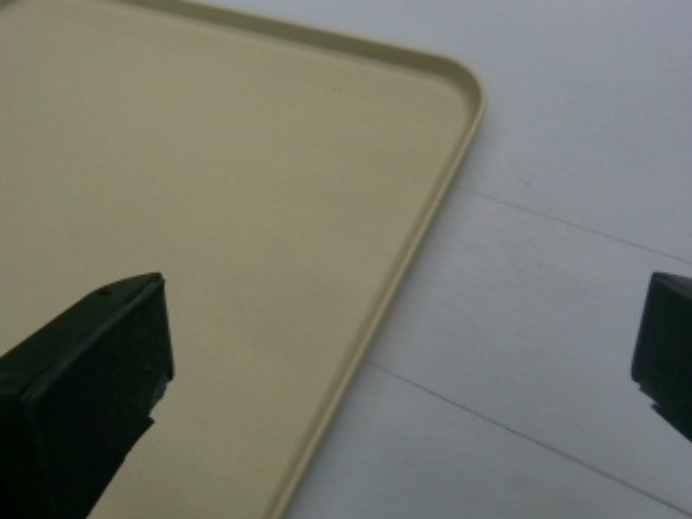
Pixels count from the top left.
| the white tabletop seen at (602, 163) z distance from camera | 22.6 cm |
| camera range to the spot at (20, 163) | 27.4 cm |
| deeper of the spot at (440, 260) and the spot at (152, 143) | the spot at (152, 143) |
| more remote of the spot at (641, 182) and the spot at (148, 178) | the spot at (148, 178) |
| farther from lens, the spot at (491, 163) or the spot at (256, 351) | the spot at (491, 163) |
